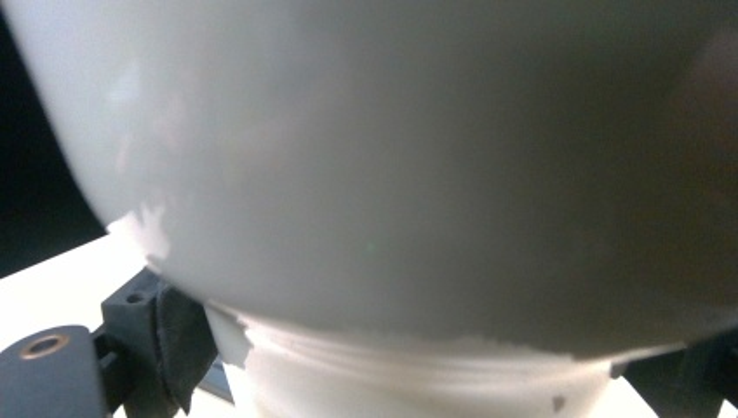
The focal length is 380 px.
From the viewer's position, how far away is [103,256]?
0.470 metres

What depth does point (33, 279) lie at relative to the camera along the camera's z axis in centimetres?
42.5

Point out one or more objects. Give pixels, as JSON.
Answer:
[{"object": "tumbler", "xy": [392, 157]}]

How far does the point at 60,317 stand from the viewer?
14.48 inches

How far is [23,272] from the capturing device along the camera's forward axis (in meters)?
0.437
